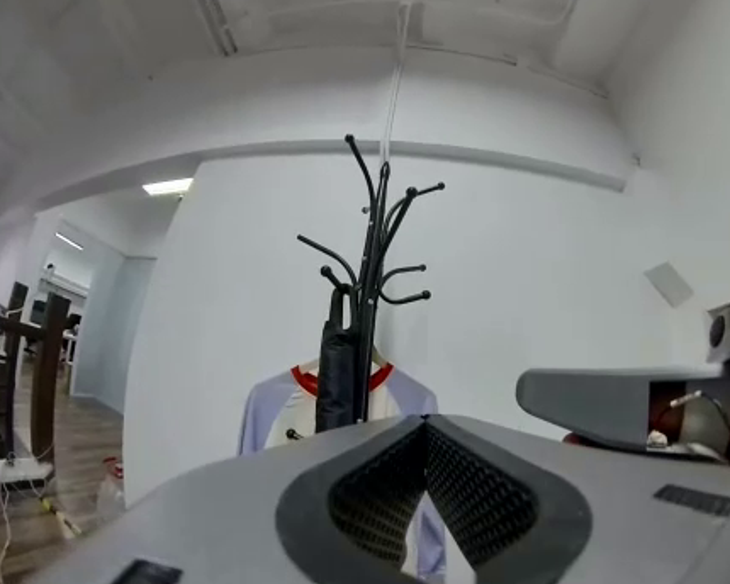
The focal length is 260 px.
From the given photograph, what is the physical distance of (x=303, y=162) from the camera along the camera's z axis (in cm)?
119.8

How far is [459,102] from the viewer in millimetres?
1134

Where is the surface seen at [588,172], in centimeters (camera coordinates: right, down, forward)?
(108.5, -61.1, 89.2)

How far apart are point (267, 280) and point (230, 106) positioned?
1367mm

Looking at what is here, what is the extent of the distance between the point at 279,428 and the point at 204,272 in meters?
0.83

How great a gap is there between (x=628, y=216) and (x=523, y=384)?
1.49 m

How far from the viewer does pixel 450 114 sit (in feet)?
3.63

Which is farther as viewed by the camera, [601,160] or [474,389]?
[601,160]

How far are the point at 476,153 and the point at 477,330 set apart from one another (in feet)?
2.73

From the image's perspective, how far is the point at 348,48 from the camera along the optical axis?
1.49 m

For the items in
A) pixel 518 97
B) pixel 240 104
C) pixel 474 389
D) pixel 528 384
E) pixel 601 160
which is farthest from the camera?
pixel 240 104

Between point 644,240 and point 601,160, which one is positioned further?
point 601,160

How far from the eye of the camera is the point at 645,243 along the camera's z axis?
772mm

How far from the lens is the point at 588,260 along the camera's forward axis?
0.82m

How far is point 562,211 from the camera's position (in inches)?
35.74

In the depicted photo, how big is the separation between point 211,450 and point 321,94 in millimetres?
1819

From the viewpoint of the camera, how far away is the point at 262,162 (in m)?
1.25

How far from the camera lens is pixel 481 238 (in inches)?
36.37

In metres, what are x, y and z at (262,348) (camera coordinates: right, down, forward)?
(-0.370, 0.201, 0.911)

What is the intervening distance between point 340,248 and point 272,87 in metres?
1.38

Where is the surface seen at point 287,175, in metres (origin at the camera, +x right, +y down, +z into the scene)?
(-0.386, -0.551, 1.179)

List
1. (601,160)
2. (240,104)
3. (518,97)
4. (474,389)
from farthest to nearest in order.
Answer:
(240,104), (518,97), (601,160), (474,389)
